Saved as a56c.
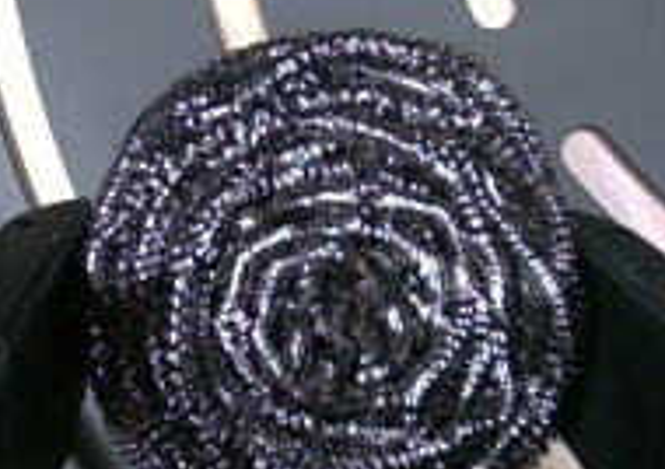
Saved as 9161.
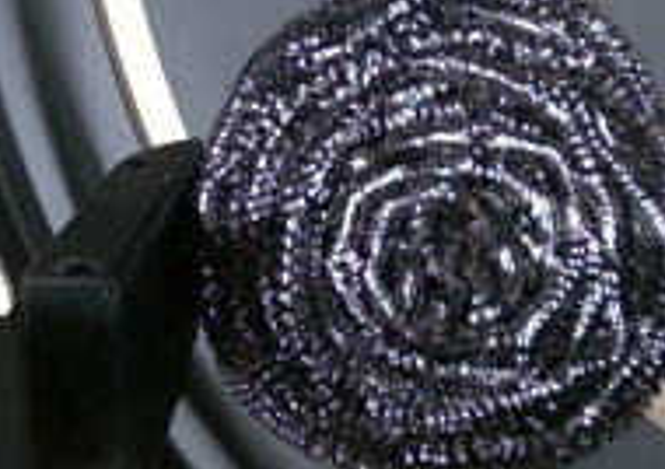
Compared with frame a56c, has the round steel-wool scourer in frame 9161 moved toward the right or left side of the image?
Right
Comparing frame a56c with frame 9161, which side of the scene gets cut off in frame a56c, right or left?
Left
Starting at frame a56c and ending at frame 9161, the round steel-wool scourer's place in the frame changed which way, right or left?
Right
